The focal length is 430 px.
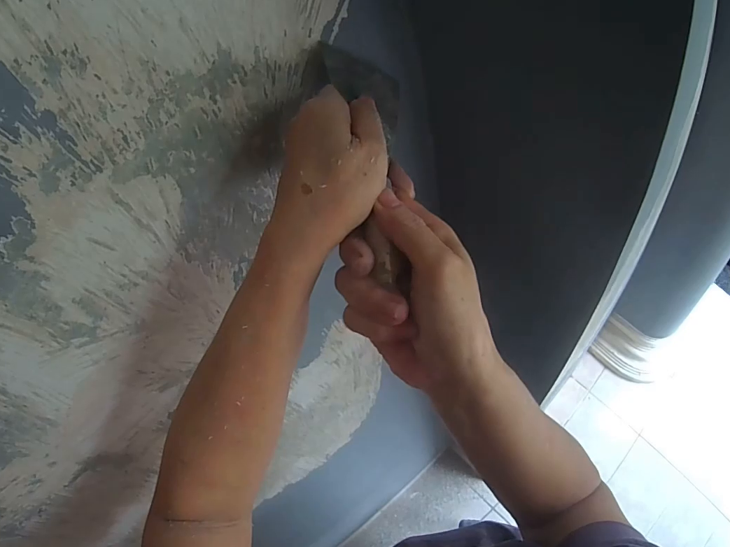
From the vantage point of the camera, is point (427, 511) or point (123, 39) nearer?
point (123, 39)

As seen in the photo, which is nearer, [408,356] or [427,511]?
[408,356]

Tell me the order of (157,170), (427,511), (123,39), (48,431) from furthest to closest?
(427,511) > (48,431) > (157,170) > (123,39)

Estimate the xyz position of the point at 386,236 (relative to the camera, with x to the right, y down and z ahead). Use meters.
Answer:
(0.012, -0.019, 0.227)

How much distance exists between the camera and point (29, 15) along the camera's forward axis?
121mm

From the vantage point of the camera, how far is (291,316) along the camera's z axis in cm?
22.9

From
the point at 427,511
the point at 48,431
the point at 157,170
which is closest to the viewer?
the point at 157,170

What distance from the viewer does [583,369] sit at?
1.623 m

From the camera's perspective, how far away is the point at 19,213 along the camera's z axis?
6.56 inches

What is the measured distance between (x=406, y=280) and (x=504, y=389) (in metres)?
0.083

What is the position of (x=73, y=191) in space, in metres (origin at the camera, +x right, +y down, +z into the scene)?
(-0.151, -0.045, 0.186)

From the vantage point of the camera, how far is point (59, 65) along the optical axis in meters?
0.146

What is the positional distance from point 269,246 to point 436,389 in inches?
4.73

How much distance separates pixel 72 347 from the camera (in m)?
0.230

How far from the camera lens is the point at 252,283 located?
0.225m

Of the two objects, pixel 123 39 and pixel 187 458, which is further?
pixel 187 458

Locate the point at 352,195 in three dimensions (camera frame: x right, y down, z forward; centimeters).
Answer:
(-0.6, -3.9, 21.7)

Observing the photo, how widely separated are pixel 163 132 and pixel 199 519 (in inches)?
9.60

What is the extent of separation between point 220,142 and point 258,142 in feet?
0.092

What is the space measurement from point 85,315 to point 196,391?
88mm

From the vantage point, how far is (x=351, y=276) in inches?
8.91

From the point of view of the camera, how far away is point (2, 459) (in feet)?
0.713

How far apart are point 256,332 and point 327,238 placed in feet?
0.207
